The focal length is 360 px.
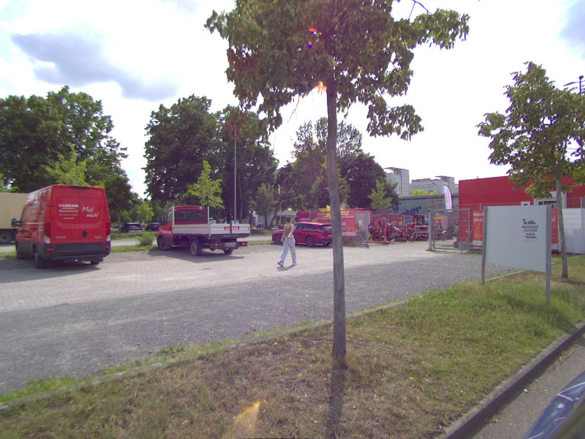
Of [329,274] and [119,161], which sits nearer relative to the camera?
[329,274]

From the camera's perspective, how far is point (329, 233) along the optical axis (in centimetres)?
2148

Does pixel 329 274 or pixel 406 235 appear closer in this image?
pixel 329 274

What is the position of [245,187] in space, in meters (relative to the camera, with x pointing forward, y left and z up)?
(61.18, 7.94, 5.15)

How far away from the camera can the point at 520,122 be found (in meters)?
9.14

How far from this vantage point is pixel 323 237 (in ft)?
69.7

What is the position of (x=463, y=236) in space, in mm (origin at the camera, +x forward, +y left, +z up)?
(21148, -9709, -931)

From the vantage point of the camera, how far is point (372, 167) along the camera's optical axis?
168 ft

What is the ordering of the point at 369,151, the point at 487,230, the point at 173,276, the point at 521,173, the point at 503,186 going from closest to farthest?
1. the point at 487,230
2. the point at 521,173
3. the point at 173,276
4. the point at 503,186
5. the point at 369,151

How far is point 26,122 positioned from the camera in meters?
46.8

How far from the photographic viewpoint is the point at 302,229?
72.7ft

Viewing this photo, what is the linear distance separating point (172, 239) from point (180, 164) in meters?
40.7

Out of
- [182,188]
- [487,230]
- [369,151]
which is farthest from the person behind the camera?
[369,151]

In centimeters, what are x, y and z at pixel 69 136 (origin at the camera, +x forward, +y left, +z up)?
(5556, 3508, 1259)

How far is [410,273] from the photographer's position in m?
10.1

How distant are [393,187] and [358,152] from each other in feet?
30.6

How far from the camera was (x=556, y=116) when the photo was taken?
7.89m

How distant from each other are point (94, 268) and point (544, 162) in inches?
515

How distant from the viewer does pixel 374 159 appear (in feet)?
174

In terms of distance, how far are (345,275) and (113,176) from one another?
29859mm

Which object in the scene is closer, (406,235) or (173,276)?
(173,276)

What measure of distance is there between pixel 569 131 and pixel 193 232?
1313 centimetres

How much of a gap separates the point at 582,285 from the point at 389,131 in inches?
281
